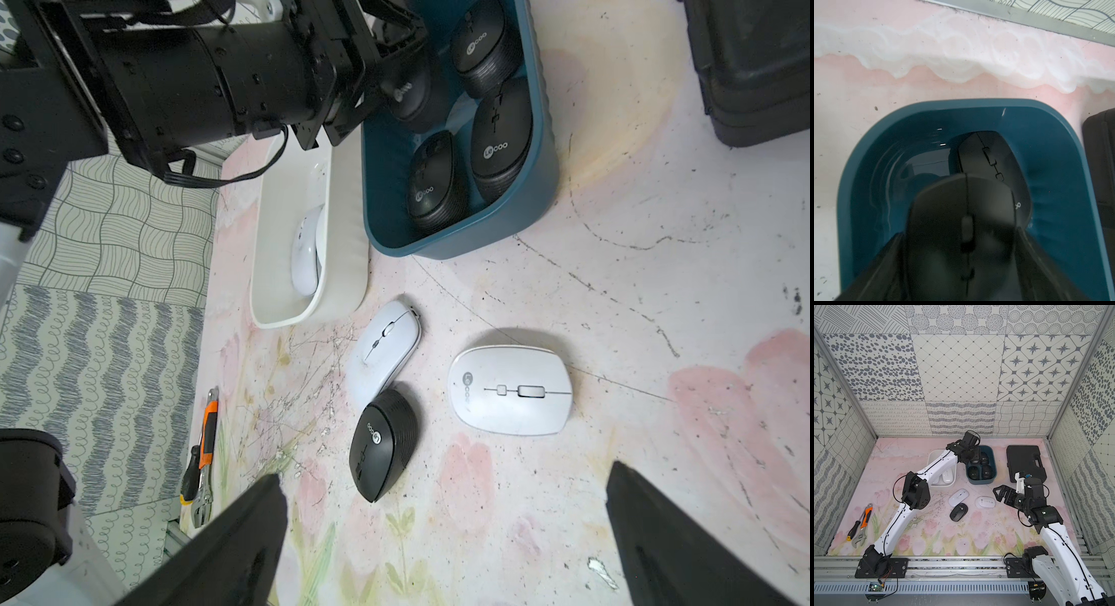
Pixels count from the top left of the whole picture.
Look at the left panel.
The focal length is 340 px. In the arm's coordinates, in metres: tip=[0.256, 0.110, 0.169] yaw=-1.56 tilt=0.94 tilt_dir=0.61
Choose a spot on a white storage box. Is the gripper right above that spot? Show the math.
White storage box: at (350, 235)
Going straight down, the gripper lands at: (597, 439)
Gap right in the image ≈ -0.218 m
Gap up in the image ≈ 0.177 m
Image right, in the arm's axes = (cos(yaw), sin(yaw)) = (cos(-1.56), sin(-1.56)) = (0.011, -1.000)
Image up, in the arm's axes = (-sin(yaw), cos(yaw)) = (1.000, 0.011)
Move = gap right × image right + gap up × image up = -0.218 × (0.011, -1.000) + 0.177 × (1.000, 0.011) = (0.175, 0.220) m
Goal = tip + move = (0.256, 0.110) + (0.175, 0.220) = (0.431, 0.330) m
Length of the move = √(0.175² + 0.220²) = 0.281 m
Lined up (within 0.02 m)? 0.281 ≥ 0.02, so no
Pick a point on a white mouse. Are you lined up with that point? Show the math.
White mouse: at (307, 251)
Going straight down, the gripper lands at: (597, 439)
Gap right in the image ≈ -0.314 m
Gap up in the image ≈ 0.187 m
Image right, in the arm's axes = (cos(yaw), sin(yaw)) = (cos(-1.56), sin(-1.56)) = (0.011, -1.000)
Image up, in the arm's axes = (-sin(yaw), cos(yaw)) = (1.000, 0.011)
Move = gap right × image right + gap up × image up = -0.314 × (0.011, -1.000) + 0.187 × (1.000, 0.011) = (0.184, 0.316) m
Goal = tip + move = (0.256, 0.110) + (0.184, 0.316) = (0.440, 0.426) m
Length of the move = √(0.184² + 0.316²) = 0.366 m
Lined up (within 0.02 m)? 0.366 ≥ 0.02, so no
